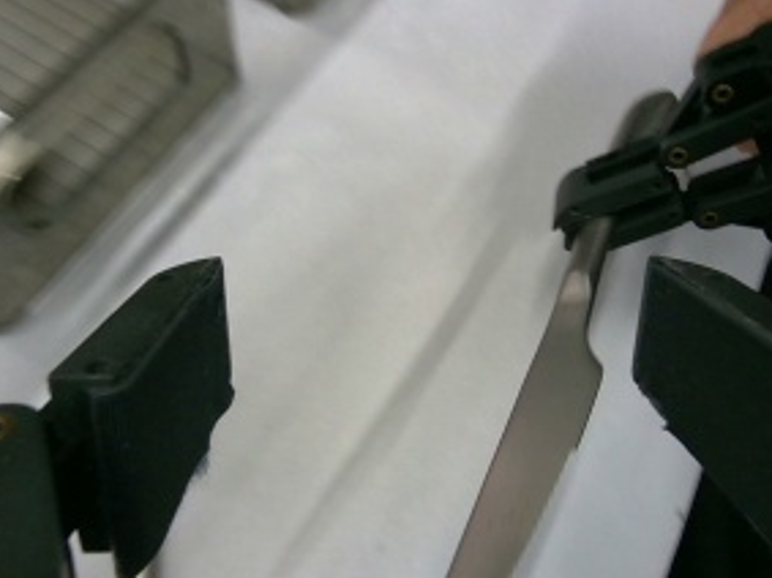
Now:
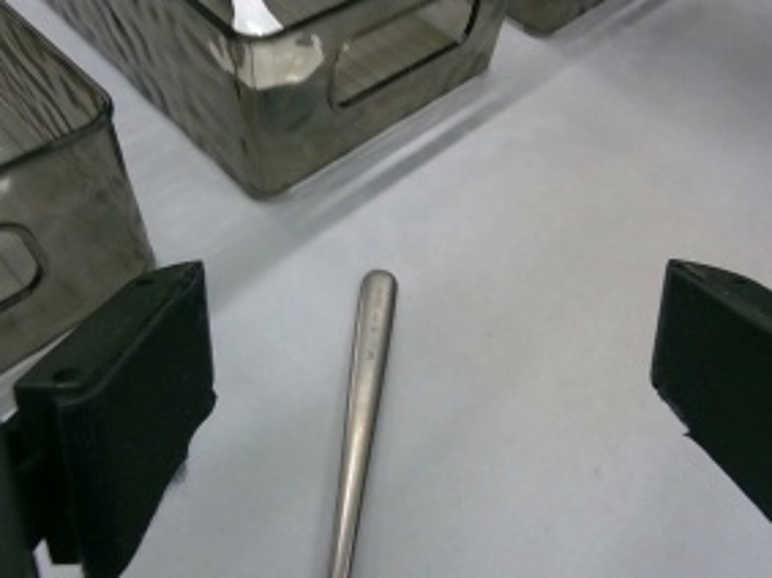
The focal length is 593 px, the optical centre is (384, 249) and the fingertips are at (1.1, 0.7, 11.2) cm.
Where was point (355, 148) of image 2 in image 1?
[94, 232]
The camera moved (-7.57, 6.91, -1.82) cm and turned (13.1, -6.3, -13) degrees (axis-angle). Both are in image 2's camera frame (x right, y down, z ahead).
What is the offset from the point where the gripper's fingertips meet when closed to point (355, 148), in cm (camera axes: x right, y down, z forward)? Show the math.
In image 1: (94, 232)
Lens distortion: small
With the camera's turn undone = (94, 232) rotated by (-13.1, 6.3, 13) degrees = (165, 310)
Disparity in x = 165 - 355 = -190 px
Pixels from centre = 165 - 384 = -219 px
Depth = (focal length × move right - pixels from centre × move ahead) / disparity = (593 × (-7.57) - (-219) × (-1.82)) / (-190) = (-4489.01 - 398.58) / (-190) = -4887.59 / (-190) = 25.7 cm
Right of the camera = (x - centre x) × depth / focal length = (355 - 384) × 25.7 / 593 = -1.3 cm
Down from the camera = (y - centre y) × depth / focal length = (148 - 249) × 25.7 / 593 = -4.4 cm
From the fingertips = (right, down, depth) - fingertips = (-1.3, -4.4, 25.7) - (1.1, 0.7, 11.2) = (-2.4, -5.1, 14.5) cm
Would closing now pinch that exact spot? no
